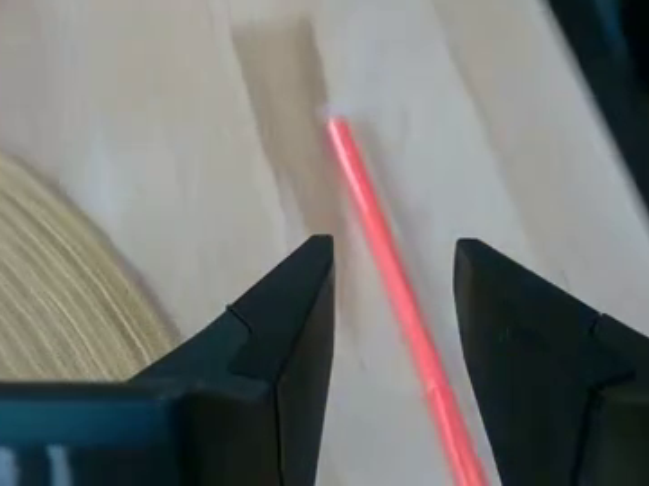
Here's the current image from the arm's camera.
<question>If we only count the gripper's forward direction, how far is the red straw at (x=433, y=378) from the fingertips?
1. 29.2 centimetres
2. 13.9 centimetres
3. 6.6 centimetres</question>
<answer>3.</answer>
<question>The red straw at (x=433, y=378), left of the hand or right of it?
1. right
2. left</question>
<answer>1.</answer>
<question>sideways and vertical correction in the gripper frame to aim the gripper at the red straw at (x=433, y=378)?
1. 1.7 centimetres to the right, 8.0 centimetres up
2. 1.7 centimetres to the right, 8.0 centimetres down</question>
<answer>2.</answer>
